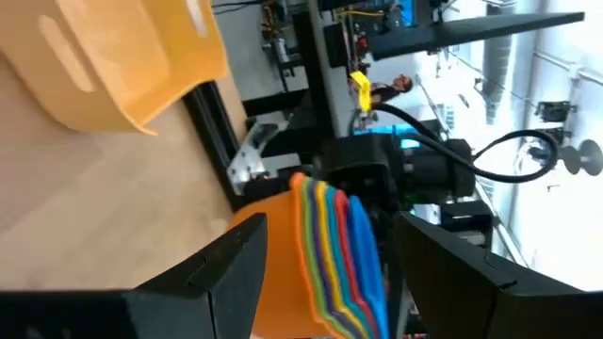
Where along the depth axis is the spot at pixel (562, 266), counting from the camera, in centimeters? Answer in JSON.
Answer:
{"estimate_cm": 326.6}
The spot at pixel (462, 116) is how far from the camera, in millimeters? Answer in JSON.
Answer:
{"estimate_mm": 4104}
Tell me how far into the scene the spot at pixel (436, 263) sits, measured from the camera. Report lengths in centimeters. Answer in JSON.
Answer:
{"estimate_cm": 7.8}
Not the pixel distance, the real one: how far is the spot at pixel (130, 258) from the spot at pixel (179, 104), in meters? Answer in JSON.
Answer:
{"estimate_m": 0.204}
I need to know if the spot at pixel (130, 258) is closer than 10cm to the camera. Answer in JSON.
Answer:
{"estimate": false}
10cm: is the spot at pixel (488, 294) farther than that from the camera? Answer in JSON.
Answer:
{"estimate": false}
